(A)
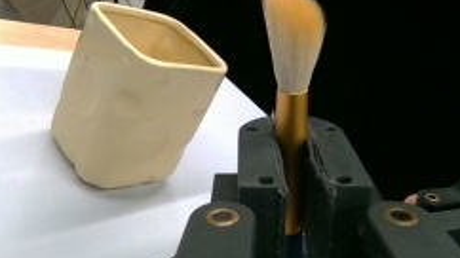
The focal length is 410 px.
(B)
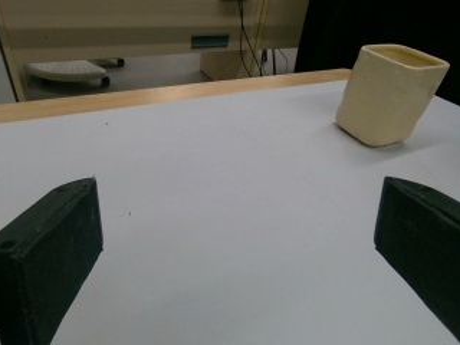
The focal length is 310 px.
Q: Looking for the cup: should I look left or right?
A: right
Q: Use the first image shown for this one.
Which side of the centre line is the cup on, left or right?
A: left
